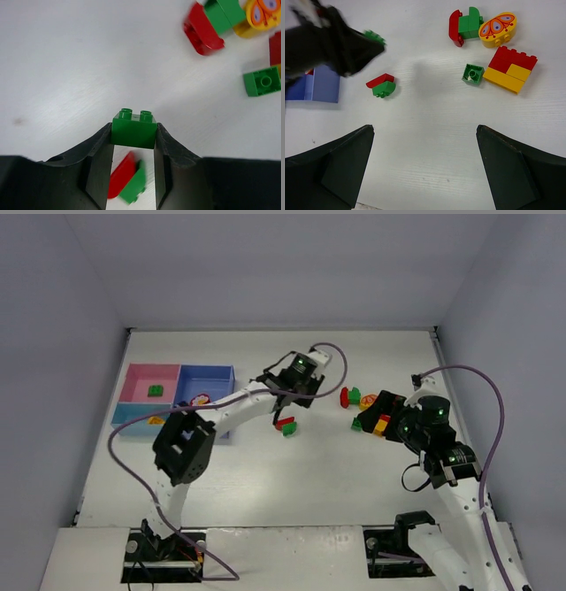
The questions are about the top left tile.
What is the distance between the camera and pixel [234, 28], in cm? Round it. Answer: 22 cm
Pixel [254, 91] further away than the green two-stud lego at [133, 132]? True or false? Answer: true
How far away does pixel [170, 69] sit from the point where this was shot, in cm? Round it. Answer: 23 cm
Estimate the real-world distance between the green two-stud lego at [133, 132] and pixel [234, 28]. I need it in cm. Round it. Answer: 20 cm
